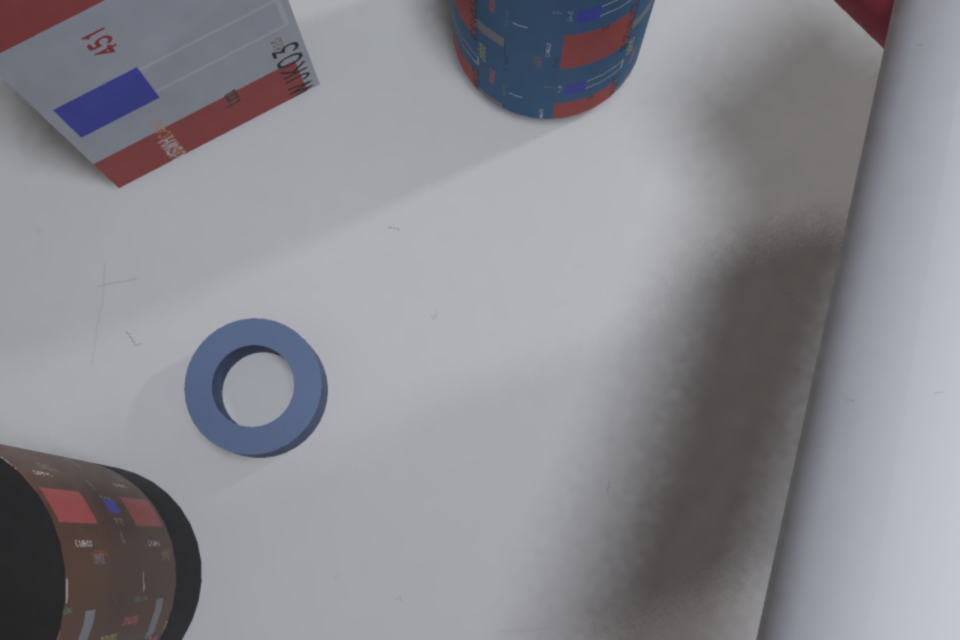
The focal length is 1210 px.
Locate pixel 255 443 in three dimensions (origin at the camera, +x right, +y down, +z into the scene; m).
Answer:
(-0.086, 0.048, 0.467)

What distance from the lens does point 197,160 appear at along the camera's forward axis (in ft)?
1.67

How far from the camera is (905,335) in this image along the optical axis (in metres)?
0.21

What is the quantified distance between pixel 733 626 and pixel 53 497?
264 mm

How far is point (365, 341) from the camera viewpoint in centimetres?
49.3

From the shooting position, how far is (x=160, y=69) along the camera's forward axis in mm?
432

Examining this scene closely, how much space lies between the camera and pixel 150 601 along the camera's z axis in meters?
0.41

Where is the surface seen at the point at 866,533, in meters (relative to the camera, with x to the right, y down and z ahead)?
(0.061, 0.034, 0.191)

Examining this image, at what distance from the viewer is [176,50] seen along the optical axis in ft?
1.40

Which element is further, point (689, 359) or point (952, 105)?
point (689, 359)

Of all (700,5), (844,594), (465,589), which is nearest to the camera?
(844,594)

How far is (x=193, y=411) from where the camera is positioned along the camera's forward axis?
18.49 inches

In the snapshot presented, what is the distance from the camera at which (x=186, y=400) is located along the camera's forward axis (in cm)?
47.0

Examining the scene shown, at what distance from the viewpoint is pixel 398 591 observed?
475mm

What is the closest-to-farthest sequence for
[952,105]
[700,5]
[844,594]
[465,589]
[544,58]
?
[844,594] < [952,105] < [544,58] < [465,589] < [700,5]

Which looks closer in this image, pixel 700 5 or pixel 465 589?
pixel 465 589

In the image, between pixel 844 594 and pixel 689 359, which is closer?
pixel 844 594

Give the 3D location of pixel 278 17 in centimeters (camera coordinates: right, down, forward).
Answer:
(-7.3, -11.0, 44.1)

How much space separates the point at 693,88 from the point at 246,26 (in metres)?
0.19

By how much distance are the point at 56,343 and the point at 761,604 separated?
30.0 centimetres

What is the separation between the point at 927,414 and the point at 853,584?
32 mm

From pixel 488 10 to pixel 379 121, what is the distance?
0.338 ft

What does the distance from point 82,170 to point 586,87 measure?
21.2 centimetres
